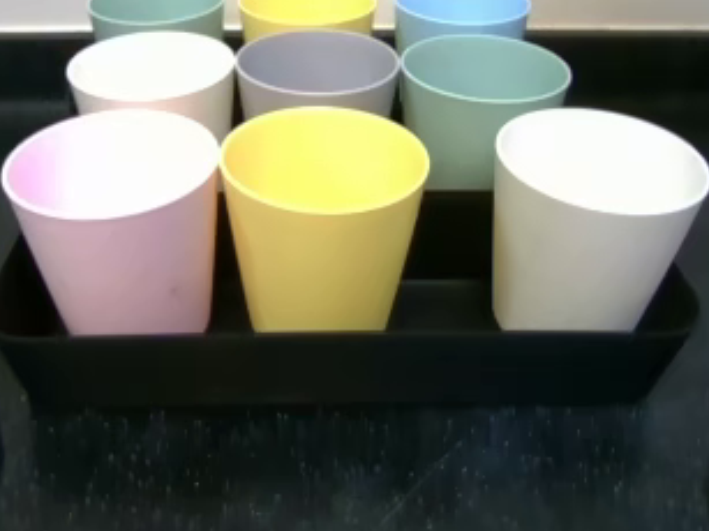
0.09 m of clearance, enough for the pale pinkish cup? Yep
I want to know how far the black tray located at <442, 359> is from the pale pinkish cup located at <109, 176>. Give it in metres. Reply in plain English. The pale pinkish cup located at <109, 176> lies at a distance from the black tray located at <442, 359> of about 0.145 m.
